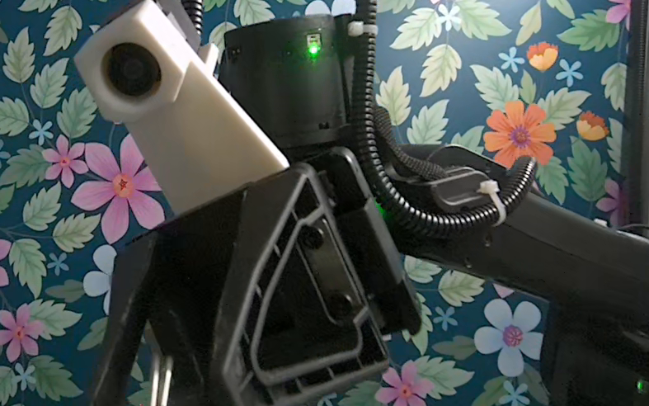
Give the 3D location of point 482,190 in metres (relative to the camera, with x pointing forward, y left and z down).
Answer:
(0.327, -0.076, -0.008)

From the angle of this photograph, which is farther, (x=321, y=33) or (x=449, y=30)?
(x=449, y=30)

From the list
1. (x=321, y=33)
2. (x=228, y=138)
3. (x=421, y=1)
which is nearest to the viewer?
(x=228, y=138)

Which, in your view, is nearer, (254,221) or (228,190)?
(254,221)

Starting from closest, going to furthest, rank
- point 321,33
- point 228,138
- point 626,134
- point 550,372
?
point 228,138, point 321,33, point 550,372, point 626,134

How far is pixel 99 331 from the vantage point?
0.704m

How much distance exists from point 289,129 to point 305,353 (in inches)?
4.48

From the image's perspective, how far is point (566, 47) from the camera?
2.742ft

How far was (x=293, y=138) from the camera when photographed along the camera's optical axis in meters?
0.276

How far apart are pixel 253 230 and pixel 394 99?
2.065 feet

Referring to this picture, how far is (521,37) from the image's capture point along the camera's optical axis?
822 millimetres

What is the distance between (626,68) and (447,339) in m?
0.403

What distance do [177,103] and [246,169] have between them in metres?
0.036

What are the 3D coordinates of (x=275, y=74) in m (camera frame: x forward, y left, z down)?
(0.273, 0.025, -0.059)

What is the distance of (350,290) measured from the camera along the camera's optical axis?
7.90 inches

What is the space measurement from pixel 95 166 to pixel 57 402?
295 millimetres

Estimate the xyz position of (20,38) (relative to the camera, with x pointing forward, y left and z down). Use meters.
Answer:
(0.659, 0.407, -0.206)

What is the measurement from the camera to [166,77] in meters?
0.194

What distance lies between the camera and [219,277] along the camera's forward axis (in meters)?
0.215

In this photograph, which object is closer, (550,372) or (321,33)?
(321,33)

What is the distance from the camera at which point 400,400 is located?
2.622ft

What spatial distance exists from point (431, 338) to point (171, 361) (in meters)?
0.633

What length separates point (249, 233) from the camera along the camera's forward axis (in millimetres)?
178
